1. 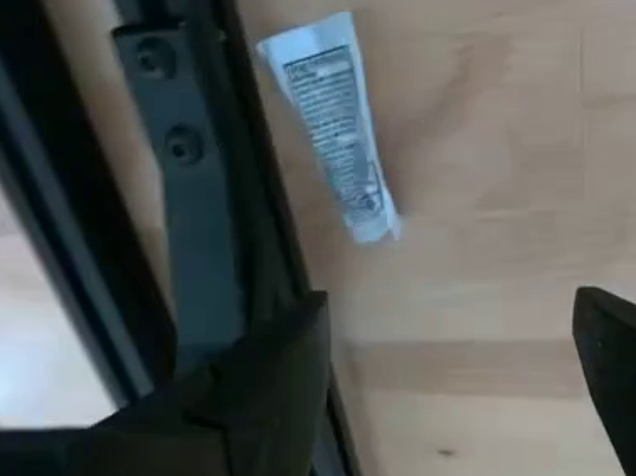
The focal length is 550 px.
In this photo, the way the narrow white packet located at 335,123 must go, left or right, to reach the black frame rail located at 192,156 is left.
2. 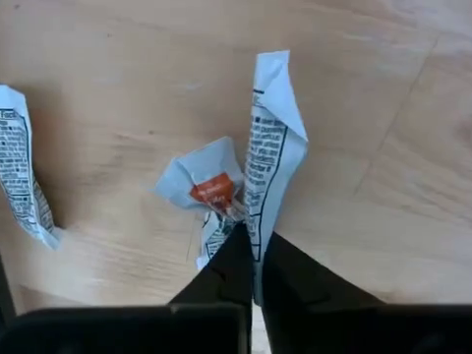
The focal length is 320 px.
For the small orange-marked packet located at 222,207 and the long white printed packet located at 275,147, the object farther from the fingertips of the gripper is the long white printed packet.
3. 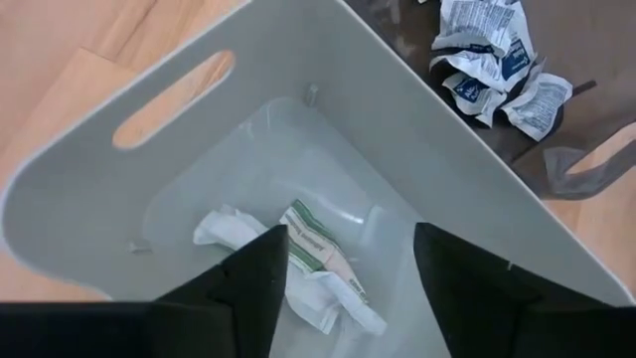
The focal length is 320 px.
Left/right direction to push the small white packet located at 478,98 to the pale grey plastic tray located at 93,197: left.
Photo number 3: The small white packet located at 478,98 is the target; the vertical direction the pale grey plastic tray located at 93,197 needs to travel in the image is up.
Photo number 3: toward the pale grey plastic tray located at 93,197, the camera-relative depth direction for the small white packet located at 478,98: closer
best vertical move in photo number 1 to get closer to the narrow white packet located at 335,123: up
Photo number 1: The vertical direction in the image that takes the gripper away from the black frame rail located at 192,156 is down.
